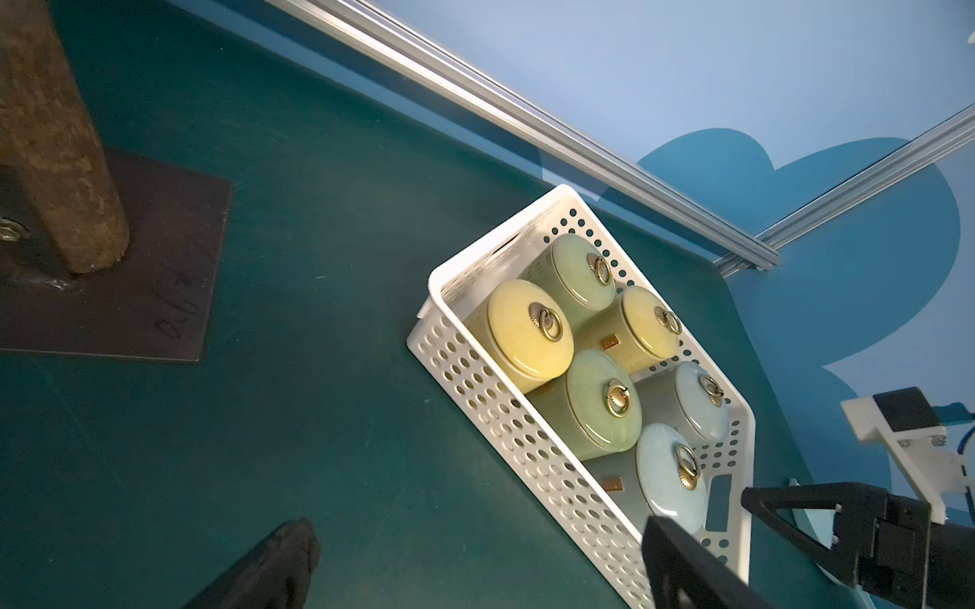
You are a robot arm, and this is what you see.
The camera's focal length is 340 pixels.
In the wrist camera view, aligning the jaws with the brown base plate near (x=133, y=311) takes a move of 203mm to the left and 8mm up.
The axial distance from the jaws to the tea canister near (x=570, y=271) is 223mm.
The lateral correction needed for the white perforated basket near (x=584, y=502) is to the right.
In the left-right direction, the tea canister near (x=570, y=271) is displaced from the claw by 77mm to the right.
